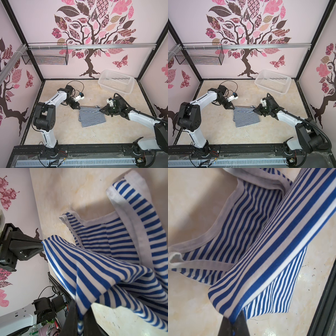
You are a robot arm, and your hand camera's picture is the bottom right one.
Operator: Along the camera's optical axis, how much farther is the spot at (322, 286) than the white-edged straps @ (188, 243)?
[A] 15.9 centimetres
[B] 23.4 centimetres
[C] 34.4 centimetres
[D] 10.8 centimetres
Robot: A
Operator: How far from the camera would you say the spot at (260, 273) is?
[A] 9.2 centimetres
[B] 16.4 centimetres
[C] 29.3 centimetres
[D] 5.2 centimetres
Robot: A
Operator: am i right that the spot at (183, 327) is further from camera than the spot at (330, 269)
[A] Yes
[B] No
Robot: B
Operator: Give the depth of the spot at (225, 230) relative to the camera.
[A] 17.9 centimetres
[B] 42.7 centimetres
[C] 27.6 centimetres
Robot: A
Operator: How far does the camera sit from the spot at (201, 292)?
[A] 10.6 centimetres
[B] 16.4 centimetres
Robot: B
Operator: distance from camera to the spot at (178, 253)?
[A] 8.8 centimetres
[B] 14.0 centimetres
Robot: B
